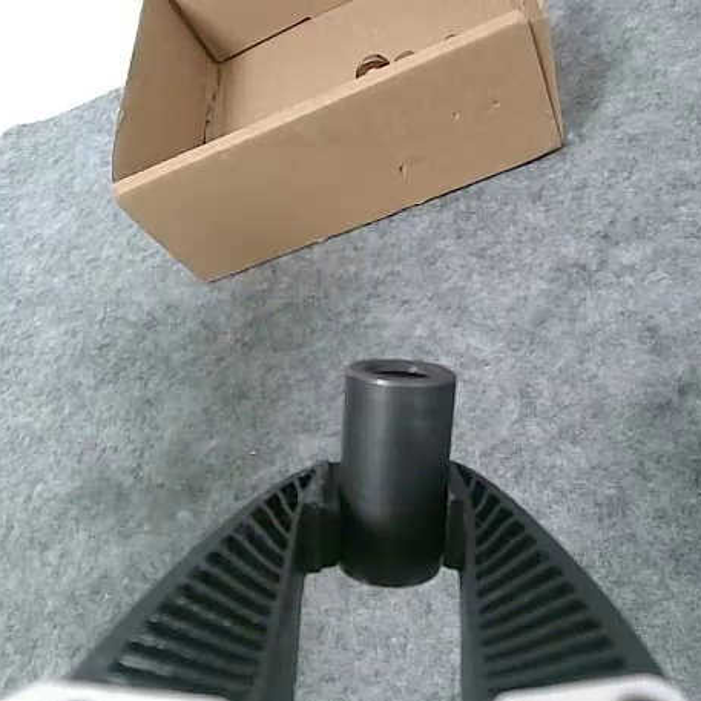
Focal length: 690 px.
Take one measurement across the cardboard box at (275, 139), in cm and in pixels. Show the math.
True size ≈ 20.3 cm
Edge pixels: (115, 139), (560, 139)
Size in the image = 560 − 115 = 445 px
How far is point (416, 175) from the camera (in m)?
0.302
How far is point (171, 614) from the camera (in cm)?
8.9
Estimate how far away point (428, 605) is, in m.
0.230
